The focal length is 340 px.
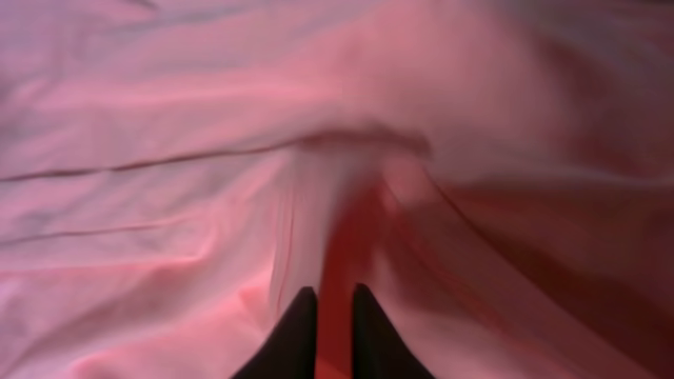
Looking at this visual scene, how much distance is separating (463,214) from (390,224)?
0.030 metres

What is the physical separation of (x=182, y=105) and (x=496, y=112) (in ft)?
0.529

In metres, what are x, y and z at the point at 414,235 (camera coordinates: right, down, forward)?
(0.033, 0.019, 0.140)

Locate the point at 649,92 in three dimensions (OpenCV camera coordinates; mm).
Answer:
(114, -35, 123)

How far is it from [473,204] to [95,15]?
0.270m

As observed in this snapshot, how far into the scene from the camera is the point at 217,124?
0.182 metres

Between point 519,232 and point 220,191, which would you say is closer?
point 519,232

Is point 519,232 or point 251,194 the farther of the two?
point 251,194

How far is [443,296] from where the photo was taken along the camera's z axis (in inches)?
5.20

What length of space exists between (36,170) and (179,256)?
134 millimetres

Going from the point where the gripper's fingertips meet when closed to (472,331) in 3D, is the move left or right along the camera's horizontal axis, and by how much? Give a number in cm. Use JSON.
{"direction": "right", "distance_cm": 5.2}

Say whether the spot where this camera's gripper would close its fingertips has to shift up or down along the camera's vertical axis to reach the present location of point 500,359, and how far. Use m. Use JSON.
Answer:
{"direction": "down", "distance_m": 0.027}

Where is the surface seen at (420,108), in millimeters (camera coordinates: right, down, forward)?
(38, -34, 148)

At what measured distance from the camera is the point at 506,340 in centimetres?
12.3

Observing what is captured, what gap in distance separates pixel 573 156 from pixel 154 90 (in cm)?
21.4

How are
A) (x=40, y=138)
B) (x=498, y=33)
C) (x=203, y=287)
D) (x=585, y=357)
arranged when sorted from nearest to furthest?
(x=585, y=357), (x=498, y=33), (x=203, y=287), (x=40, y=138)

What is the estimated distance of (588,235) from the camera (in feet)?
0.395

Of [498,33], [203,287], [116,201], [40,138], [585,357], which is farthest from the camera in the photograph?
[40,138]

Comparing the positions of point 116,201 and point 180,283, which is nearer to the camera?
point 180,283

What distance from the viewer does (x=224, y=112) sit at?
18.1cm

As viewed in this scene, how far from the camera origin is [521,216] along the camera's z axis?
0.422 feet

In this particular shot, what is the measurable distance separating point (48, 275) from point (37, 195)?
0.054 meters

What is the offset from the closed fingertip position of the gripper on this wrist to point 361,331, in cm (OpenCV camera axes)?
(0.6, -0.6, -2.5)

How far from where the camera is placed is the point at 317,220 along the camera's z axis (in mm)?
153

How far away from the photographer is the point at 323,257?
0.149m

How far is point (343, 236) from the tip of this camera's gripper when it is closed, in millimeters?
55

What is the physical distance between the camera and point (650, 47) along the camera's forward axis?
0.125 meters
